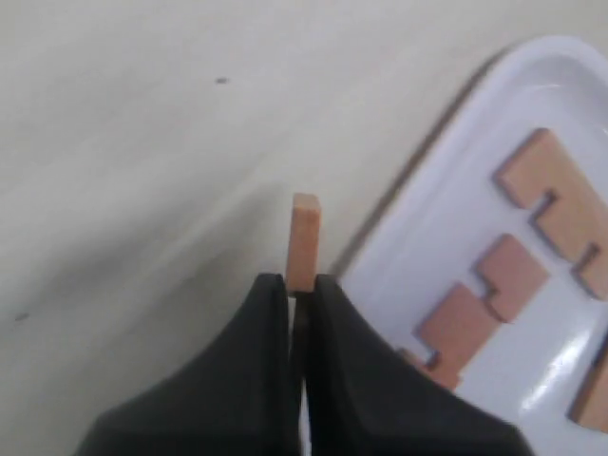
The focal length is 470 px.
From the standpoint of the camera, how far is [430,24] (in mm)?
159

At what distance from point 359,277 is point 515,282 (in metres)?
0.062

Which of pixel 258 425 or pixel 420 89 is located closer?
pixel 258 425

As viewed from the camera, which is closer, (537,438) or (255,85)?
(255,85)

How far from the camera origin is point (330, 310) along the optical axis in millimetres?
95

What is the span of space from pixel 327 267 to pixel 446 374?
63mm

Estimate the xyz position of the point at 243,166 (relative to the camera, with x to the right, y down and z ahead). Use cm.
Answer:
(-1.9, -1.3, 15.1)

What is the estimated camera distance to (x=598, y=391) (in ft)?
0.640

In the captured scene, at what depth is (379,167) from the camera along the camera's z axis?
162 mm

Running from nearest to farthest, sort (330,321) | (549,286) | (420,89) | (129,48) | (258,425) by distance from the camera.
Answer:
(258,425) → (330,321) → (129,48) → (420,89) → (549,286)

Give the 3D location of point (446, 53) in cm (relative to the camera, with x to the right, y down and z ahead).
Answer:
(5.0, -5.3, 16.2)

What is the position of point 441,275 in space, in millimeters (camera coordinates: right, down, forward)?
(51, 25, 173)

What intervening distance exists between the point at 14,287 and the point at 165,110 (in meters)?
0.068

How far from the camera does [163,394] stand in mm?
64

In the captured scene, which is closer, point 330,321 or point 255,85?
point 330,321

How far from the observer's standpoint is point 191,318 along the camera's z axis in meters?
0.154

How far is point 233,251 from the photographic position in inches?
6.06

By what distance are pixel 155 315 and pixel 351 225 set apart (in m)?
0.071

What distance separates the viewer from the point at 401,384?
0.068 m

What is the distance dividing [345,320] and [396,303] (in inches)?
3.35

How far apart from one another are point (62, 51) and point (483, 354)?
17.8 centimetres

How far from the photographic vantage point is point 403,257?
0.168 metres

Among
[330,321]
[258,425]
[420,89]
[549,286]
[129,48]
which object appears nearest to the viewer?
[258,425]
